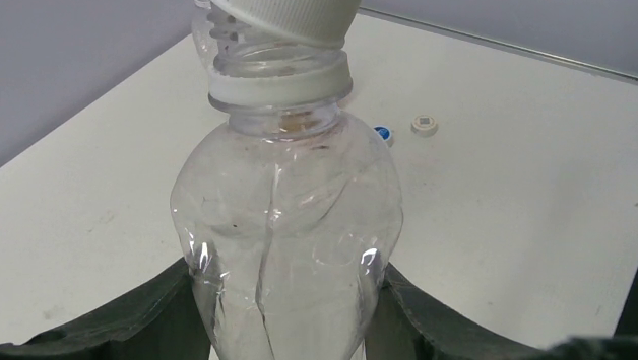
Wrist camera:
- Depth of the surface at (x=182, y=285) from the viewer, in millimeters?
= 104
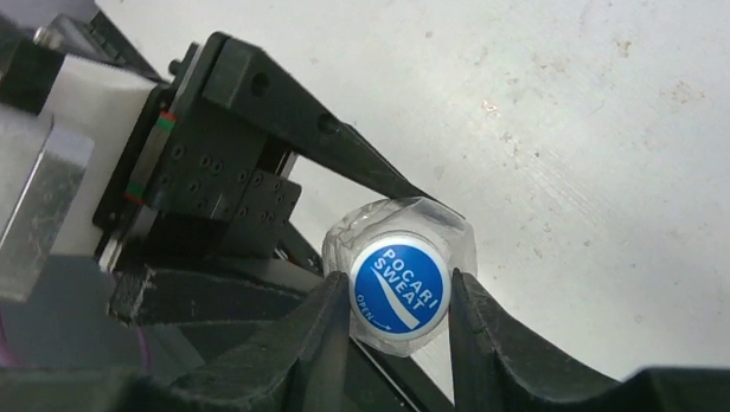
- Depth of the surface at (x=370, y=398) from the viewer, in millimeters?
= 502
